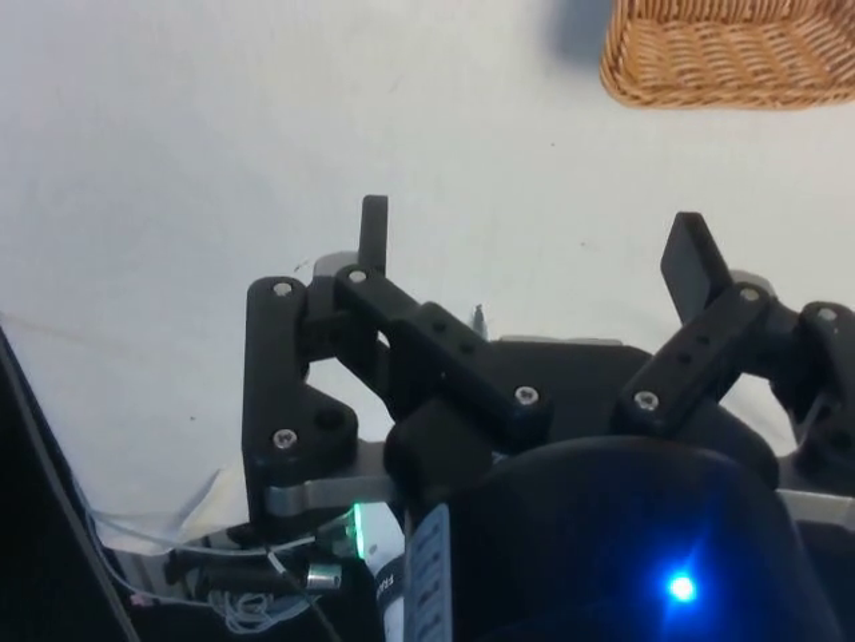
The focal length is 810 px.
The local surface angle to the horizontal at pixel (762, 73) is 70°.
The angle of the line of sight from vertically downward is 47°.
